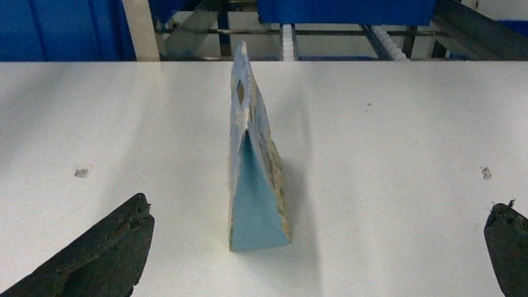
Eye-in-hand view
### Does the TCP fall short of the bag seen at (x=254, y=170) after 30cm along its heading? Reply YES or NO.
NO

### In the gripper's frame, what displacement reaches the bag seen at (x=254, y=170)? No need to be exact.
Left 3cm, then down 12cm, then forward 18cm

